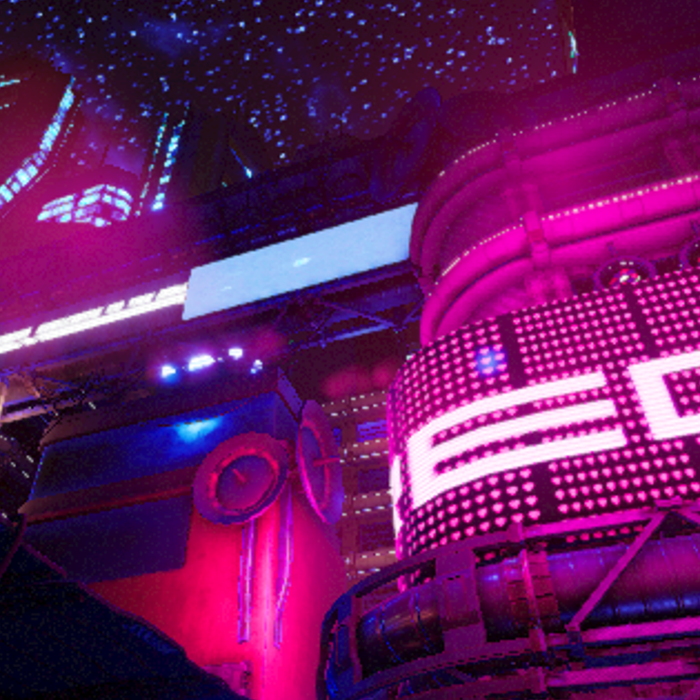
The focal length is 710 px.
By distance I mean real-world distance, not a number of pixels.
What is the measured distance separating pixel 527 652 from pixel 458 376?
7.51 m

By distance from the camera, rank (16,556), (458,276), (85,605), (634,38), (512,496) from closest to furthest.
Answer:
(16,556) → (85,605) → (512,496) → (458,276) → (634,38)

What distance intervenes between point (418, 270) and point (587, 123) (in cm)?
770

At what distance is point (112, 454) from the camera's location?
1318 inches

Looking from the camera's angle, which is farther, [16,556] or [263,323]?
[263,323]

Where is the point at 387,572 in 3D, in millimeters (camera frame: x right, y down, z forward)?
(706, 4390, 13940)

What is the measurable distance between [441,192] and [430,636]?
16.6m

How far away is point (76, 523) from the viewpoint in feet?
102

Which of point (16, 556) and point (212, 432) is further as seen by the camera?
point (212, 432)

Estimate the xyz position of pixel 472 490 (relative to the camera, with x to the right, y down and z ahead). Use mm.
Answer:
(2627, 3087, 15673)

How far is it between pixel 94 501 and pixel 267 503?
10055mm

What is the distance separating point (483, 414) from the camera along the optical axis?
54.8 ft

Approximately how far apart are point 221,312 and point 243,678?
18088 mm

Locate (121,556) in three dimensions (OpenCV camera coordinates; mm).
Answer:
(-9688, 8728, 29132)

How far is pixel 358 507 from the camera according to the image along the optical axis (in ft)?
168

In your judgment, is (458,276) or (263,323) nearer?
(458,276)

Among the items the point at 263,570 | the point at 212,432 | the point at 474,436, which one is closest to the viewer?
the point at 474,436

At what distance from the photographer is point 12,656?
455 inches

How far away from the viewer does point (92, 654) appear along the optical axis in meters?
11.6

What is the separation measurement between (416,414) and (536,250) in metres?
6.27

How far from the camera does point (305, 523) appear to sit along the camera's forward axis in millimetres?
31245

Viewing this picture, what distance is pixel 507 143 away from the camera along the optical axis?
24.2 meters

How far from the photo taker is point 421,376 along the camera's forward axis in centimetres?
1873
